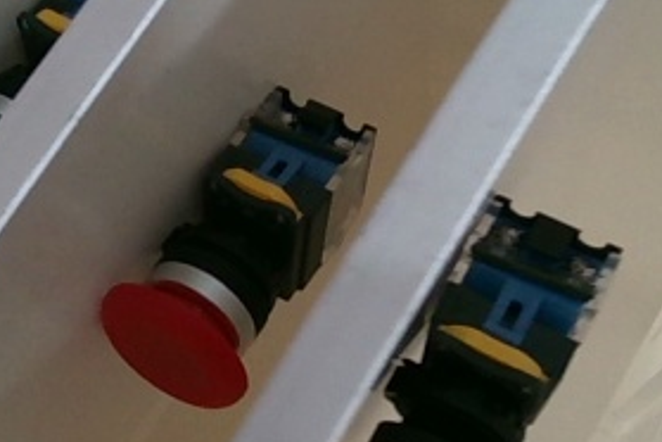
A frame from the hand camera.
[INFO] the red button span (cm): 4
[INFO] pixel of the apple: no apple in view
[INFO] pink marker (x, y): not found
